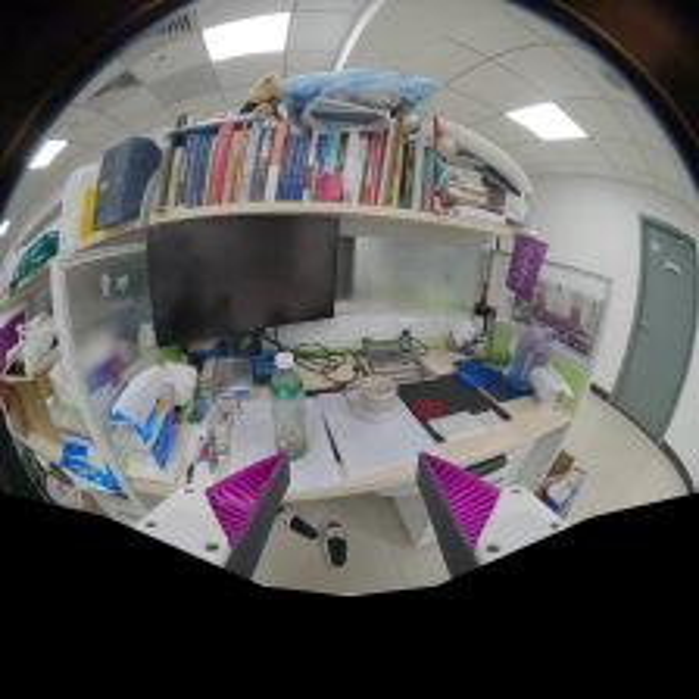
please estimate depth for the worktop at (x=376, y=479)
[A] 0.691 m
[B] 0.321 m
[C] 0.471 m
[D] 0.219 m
[C]
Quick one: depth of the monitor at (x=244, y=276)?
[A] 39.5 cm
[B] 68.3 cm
[B]
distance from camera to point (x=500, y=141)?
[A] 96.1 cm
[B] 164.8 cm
[B]
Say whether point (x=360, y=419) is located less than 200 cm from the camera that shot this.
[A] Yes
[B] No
[A]
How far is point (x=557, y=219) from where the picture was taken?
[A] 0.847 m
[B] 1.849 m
[B]
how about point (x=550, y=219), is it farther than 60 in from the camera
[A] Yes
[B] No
[A]
